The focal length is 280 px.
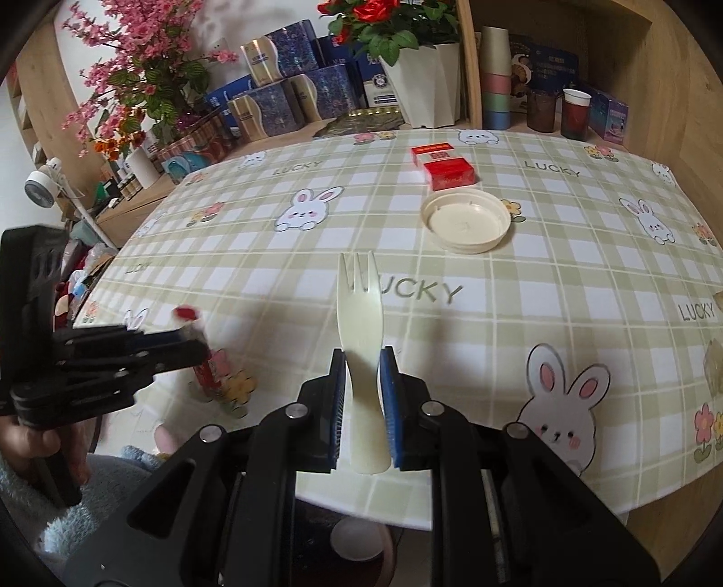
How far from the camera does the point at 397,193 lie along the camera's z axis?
0.32 metres

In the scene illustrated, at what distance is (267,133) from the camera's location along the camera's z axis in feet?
2.39

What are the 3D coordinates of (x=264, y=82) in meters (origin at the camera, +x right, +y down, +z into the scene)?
(-0.290, -0.614, 0.618)

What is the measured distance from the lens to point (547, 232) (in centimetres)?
23.5

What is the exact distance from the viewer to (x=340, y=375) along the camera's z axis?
0.10 m

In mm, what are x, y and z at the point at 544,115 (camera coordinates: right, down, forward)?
(394, -375, 415)

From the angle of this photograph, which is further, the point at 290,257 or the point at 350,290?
the point at 290,257

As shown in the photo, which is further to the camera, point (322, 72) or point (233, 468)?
point (322, 72)

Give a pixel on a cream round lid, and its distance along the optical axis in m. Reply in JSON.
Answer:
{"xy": [466, 221], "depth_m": 0.264}

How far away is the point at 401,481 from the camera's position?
0.14 metres

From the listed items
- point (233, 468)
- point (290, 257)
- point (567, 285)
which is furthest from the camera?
point (290, 257)

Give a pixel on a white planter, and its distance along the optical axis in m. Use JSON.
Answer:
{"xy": [429, 86], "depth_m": 0.422}

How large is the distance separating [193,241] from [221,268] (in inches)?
4.89

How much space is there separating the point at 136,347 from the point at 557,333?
0.30 m

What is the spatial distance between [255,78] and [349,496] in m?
0.94

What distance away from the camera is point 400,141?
42.6cm

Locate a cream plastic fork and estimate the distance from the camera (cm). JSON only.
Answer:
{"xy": [359, 307], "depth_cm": 14.5}

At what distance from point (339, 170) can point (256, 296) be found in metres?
0.24

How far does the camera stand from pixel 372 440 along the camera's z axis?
0.12 metres

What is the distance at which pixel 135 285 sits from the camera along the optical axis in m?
0.35
